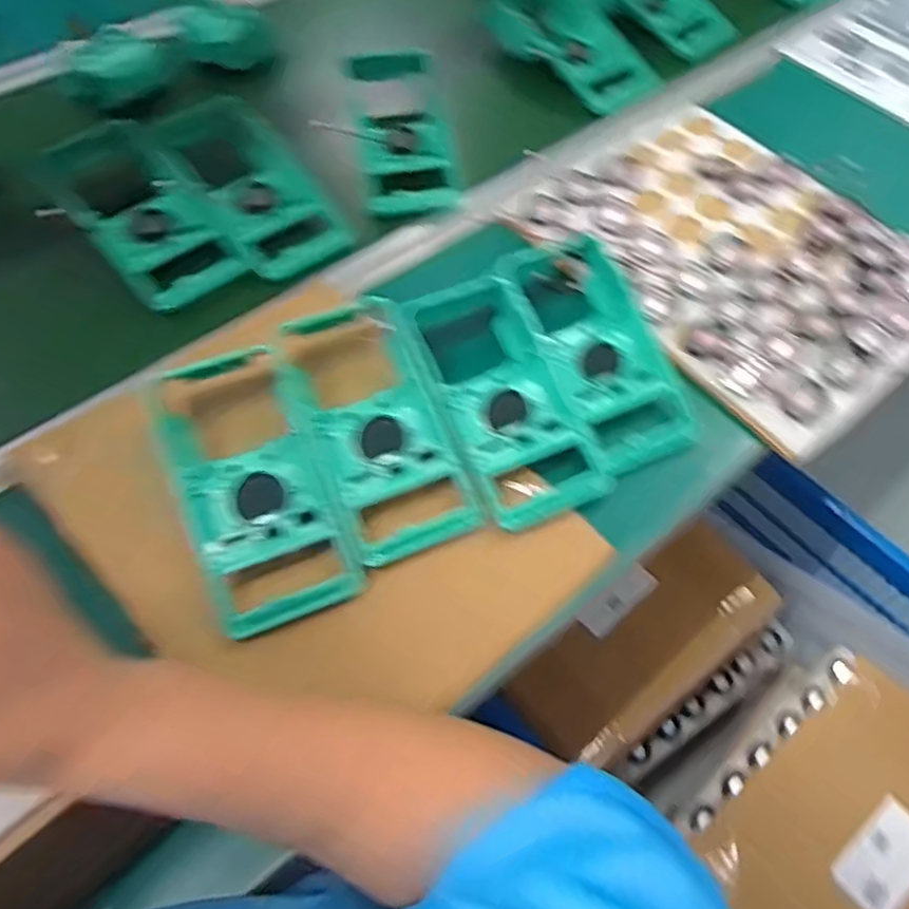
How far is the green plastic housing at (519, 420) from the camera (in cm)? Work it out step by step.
Endpoints: (448, 288), (560, 514)
Actual size ≈ 17.2 cm
Size in pixels = √((560 − 448)² + (514 − 288)²) = 252 px
Focal length ≈ 720 px
Depth = focal length × actual size ÷ size in pixels = 720 × 17.2 ÷ 252 = 49.1 cm
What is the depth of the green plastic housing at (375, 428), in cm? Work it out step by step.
Endpoints: (334, 310), (428, 549)
Actual size ≈ 16.8 cm
Size in pixels = √((428 − 334)² + (549 − 310)²) = 257 px
Depth = focal length × actual size ÷ size in pixels = 720 × 16.8 ÷ 257 = 47.1 cm
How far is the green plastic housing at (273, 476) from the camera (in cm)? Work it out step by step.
Endpoints: (205, 359), (298, 620)
Actual size ≈ 17.2 cm
Size in pixels = √((298 − 205)² + (620 − 359)²) = 277 px
Depth = focal length × actual size ÷ size in pixels = 720 × 17.2 ÷ 277 = 44.7 cm
